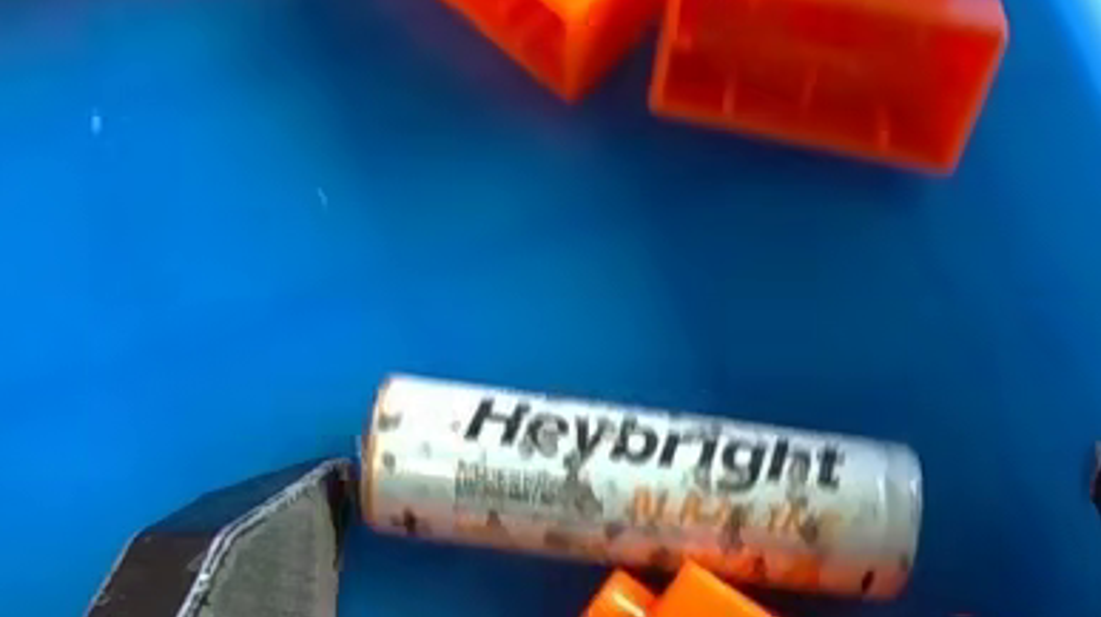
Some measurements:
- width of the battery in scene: 1.4 centimeters
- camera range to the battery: 10.0 centimeters
